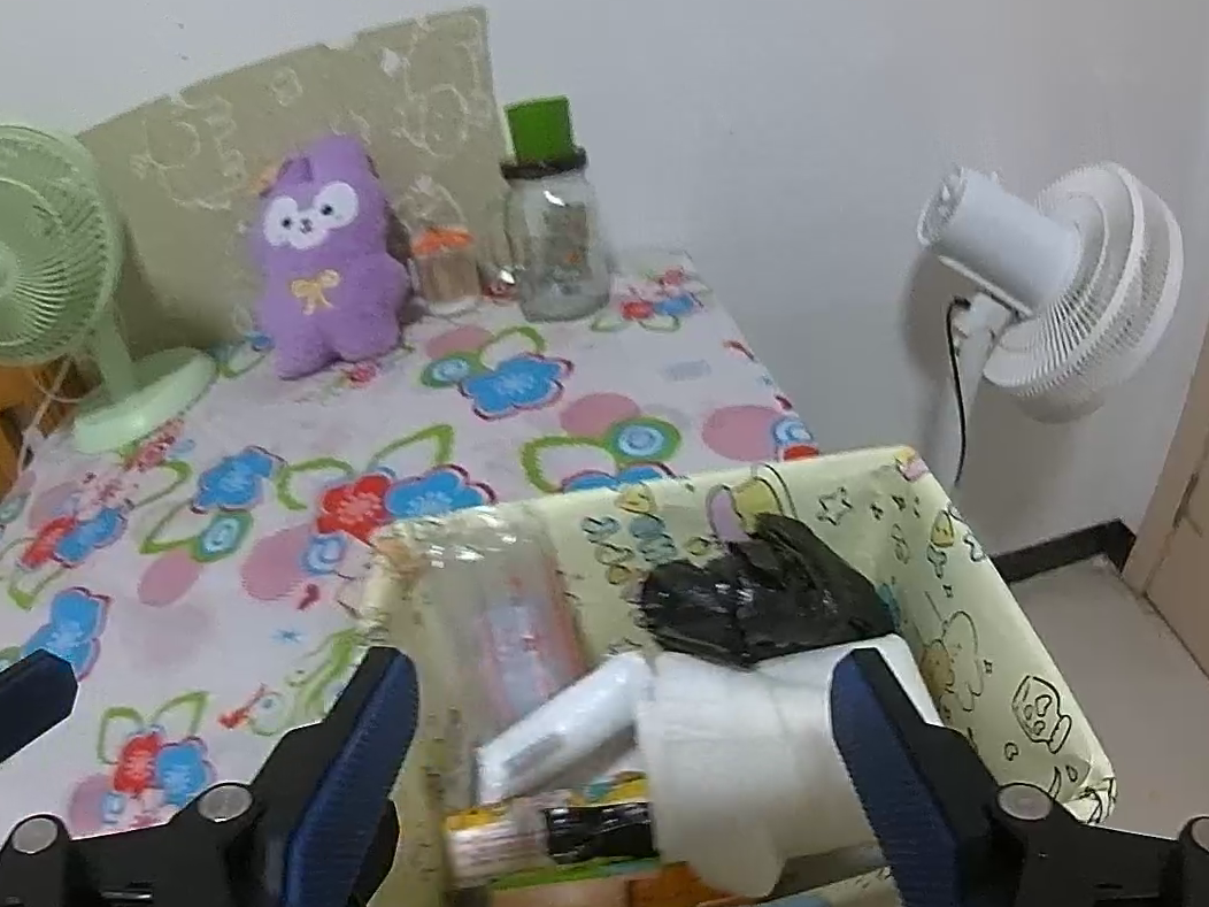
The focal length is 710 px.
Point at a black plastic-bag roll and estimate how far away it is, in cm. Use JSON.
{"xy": [777, 593], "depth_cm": 21.6}
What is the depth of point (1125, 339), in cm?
51.2
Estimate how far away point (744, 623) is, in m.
0.21
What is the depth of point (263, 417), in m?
0.53
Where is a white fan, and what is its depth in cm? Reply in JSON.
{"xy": [1077, 271], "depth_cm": 56.8}
